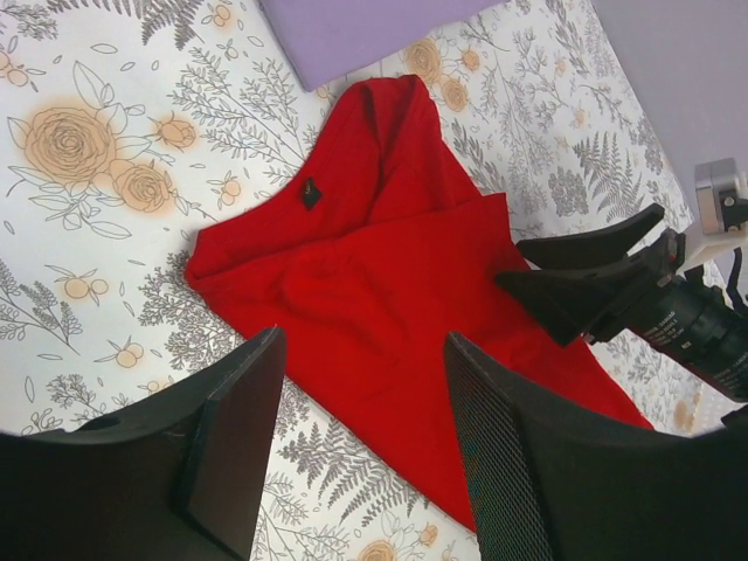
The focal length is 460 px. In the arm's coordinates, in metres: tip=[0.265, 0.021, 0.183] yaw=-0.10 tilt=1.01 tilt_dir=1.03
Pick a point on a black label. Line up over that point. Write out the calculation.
Black label: pixel (310, 198)
Spot straight below the gripper: (213, 312)
Gap right in the picture ≈ 0.062 m
Gap up in the picture ≈ 0.077 m
Picture right, in the arm's axes = (cos(yaw), sin(yaw)) = (cos(-0.10), sin(-0.10)) = (0.995, -0.100)
Picture up, in the arm's axes = (-sin(yaw), cos(yaw)) = (0.100, 0.995)
Move = gap right * picture right + gap up * picture up = 0.062 * (0.995, -0.100) + 0.077 * (0.100, 0.995) = (0.069, 0.070) m
New position = tip + move = (0.265, 0.021) + (0.069, 0.070) = (0.334, 0.091) m
Distance to move = sqrt(0.069^2 + 0.070^2) = 0.098 m
Lined up already (within 0.02 m)? 0.098 >= 0.02, so no
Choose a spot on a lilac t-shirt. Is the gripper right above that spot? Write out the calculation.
Lilac t-shirt: pixel (331, 37)
Spot straight below the gripper: (213, 312)
Gap right in the picture ≈ 0.072 m
Gap up in the picture ≈ 0.185 m
Picture right, in the arm's axes = (cos(yaw), sin(yaw)) = (cos(-0.10), sin(-0.10)) = (0.995, -0.100)
Picture up, in the arm's axes = (-sin(yaw), cos(yaw)) = (0.100, 0.995)
Move = gap right * picture right + gap up * picture up = 0.072 * (0.995, -0.100) + 0.185 * (0.100, 0.995) = (0.090, 0.177) m
New position = tip + move = (0.265, 0.021) + (0.090, 0.177) = (0.355, 0.198) m
Distance to move = sqrt(0.090^2 + 0.177^2) = 0.199 m
Lined up (within 0.02 m)? 0.199 >= 0.02, so no
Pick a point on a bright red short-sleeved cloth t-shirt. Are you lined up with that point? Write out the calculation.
Bright red short-sleeved cloth t-shirt: pixel (380, 268)
Spot straight below the gripper: (213, 312)
Gap right in the picture ≈ 0.119 m
Gap up in the picture ≈ 0.030 m
Picture right, in the arm's axes = (cos(yaw), sin(yaw)) = (cos(-0.10), sin(-0.10)) = (0.995, -0.100)
Picture up, in the arm's axes = (-sin(yaw), cos(yaw)) = (0.100, 0.995)
Move = gap right * picture right + gap up * picture up = 0.119 * (0.995, -0.100) + 0.030 * (0.100, 0.995) = (0.121, 0.018) m
New position = tip + move = (0.265, 0.021) + (0.121, 0.018) = (0.386, 0.039) m
Distance to move = sqrt(0.121^2 + 0.018^2) = 0.122 m
Lined up (within 0.02 m)? 0.122 >= 0.02, so no
